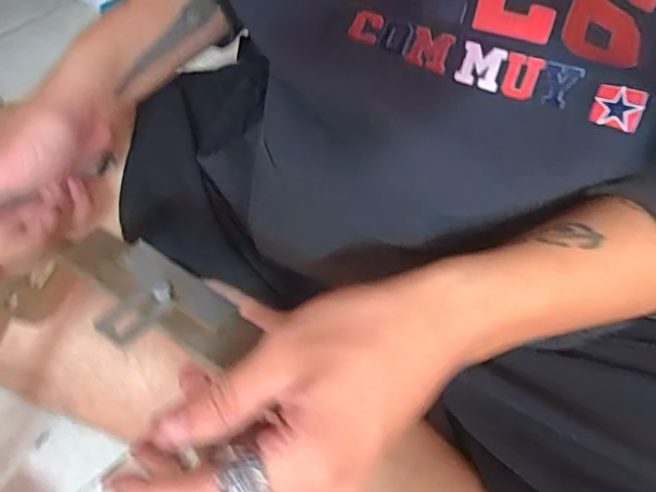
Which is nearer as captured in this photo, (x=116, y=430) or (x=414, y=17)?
(x=414, y=17)

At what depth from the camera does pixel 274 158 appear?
34.0 centimetres

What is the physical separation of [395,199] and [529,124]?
0.074 m

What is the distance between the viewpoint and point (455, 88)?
27.5 centimetres

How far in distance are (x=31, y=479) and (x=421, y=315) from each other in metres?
0.366

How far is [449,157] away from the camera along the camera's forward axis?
0.878ft

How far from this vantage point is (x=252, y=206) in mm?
353

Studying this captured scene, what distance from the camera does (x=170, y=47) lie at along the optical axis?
1.207 feet

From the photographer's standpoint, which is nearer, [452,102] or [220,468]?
[220,468]

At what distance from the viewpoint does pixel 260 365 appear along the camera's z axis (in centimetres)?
22.5

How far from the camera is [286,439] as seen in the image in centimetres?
20.9

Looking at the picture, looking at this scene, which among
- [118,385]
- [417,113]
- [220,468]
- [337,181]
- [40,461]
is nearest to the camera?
[220,468]

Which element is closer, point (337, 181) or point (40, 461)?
point (337, 181)

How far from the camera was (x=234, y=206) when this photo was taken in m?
0.386

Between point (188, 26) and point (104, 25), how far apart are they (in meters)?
0.059

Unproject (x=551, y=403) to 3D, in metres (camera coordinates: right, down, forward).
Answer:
(0.125, 0.088, 0.324)

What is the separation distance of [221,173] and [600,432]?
0.893 ft

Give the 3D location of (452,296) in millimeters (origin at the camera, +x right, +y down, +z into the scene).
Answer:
(52, 21, 235)

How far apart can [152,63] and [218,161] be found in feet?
0.260

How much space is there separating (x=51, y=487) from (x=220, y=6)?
0.385m

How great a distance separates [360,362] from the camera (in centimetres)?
22.1

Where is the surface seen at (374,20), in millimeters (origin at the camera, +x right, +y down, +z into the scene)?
(25, -120, 285)

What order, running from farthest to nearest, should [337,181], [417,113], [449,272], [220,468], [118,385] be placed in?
1. [118,385]
2. [337,181]
3. [417,113]
4. [449,272]
5. [220,468]
